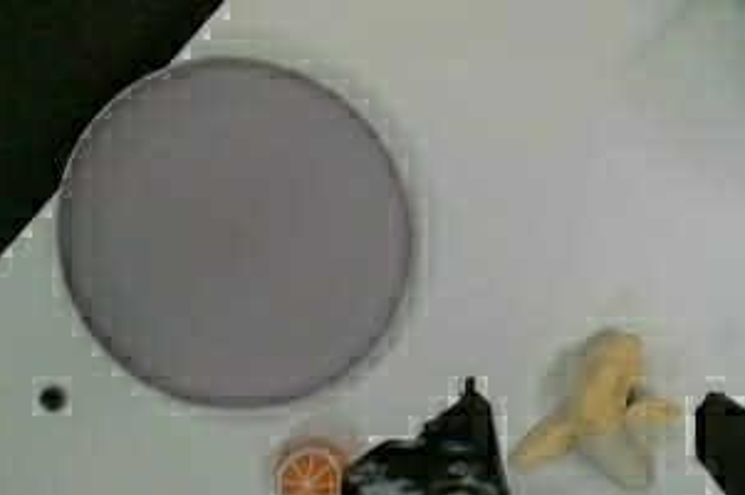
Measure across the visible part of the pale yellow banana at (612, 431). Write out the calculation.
True size: about 7.6 cm
Edges: (570, 398), (649, 461)
Size in the image = sqrt((649 - 570)^2 + (461 - 398)^2) = 101 px
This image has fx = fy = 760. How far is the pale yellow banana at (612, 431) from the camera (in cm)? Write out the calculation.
Distance = focal length * true size / size in the image = 760 * 7.6 / 101 = 57.2 cm
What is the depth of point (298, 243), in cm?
55.5
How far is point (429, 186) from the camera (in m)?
0.56
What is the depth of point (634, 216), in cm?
57.3
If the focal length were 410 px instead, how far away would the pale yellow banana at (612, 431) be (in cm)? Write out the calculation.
Distance = focal length * true size / size in the image = 410 * 7.6 / 101 = 30.9 cm
